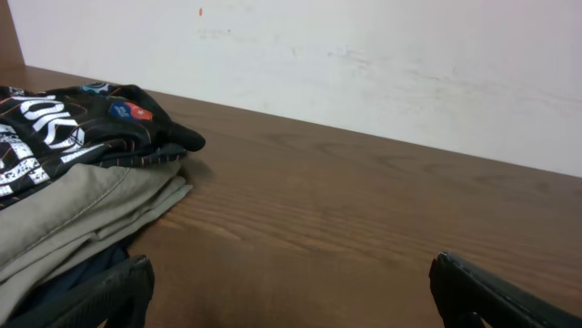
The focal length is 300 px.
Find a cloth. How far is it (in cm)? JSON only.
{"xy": [97, 124], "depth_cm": 26.2}
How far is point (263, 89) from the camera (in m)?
0.590
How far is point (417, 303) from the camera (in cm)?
29.5
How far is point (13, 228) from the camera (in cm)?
19.3
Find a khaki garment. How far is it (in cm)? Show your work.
Pixel: (100, 203)
Edges: (50, 186), (95, 252)
Size in pixels = sqrt((95 - 50)^2 + (252 - 186)^2) = 80 px
True size ≈ 6.2 cm
Distance = focal length * true size / size in pixels = 300 * 6.2 / 80 = 23.2 cm
